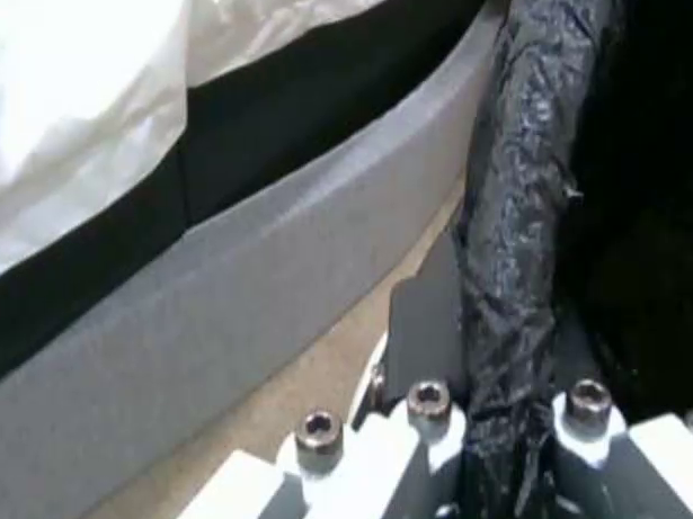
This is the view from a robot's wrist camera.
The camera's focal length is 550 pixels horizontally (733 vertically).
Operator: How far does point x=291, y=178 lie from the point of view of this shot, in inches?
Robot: 25.1
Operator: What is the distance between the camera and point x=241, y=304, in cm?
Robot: 61.6
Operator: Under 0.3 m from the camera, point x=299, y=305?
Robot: Nope
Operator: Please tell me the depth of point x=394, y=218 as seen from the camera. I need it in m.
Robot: 0.783
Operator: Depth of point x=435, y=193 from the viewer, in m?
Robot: 0.860
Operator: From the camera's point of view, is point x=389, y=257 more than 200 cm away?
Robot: Nope
